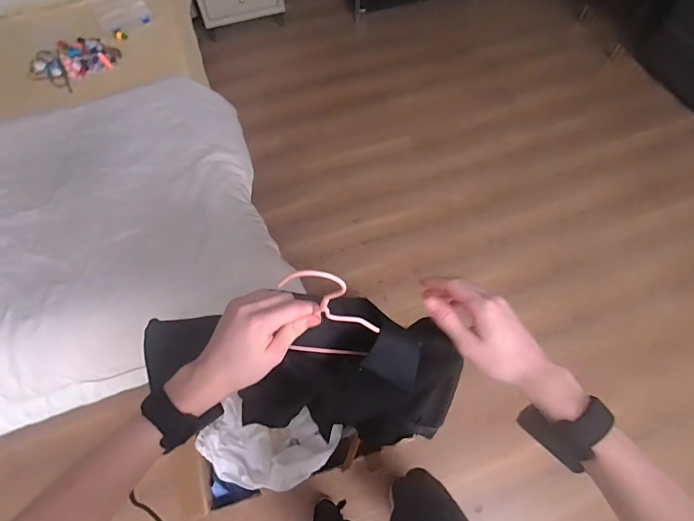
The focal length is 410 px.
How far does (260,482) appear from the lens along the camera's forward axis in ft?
3.795

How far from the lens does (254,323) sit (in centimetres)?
38.7

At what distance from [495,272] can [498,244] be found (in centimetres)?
17.7

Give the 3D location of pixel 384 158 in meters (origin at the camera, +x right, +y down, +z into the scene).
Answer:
(0.201, -0.546, 2.180)

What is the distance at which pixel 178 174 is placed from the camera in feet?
4.436

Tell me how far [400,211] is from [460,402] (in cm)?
90.3

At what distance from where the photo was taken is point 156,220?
122.7 centimetres

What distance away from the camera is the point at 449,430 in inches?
57.31

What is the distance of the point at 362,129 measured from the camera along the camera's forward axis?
2348 millimetres

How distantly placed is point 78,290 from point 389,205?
1314mm

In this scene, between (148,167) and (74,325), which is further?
(148,167)

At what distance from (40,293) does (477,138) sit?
82.52 inches

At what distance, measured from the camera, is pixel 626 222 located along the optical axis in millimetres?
2033

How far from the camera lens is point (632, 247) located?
79.53 inches

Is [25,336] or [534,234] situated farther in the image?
[534,234]

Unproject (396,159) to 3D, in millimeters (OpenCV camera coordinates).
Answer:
(269, -545, 2188)

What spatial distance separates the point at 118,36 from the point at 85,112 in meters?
0.488

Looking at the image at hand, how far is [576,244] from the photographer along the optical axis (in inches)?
78.84

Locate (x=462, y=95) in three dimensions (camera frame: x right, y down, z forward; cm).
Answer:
(71.9, -103.0, 253.0)

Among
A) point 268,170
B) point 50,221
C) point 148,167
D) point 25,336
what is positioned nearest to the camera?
point 25,336

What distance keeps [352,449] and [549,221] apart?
5.003ft

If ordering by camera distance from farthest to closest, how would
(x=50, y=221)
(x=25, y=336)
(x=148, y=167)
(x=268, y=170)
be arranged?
(x=268, y=170), (x=148, y=167), (x=50, y=221), (x=25, y=336)

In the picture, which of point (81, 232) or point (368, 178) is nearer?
point (81, 232)
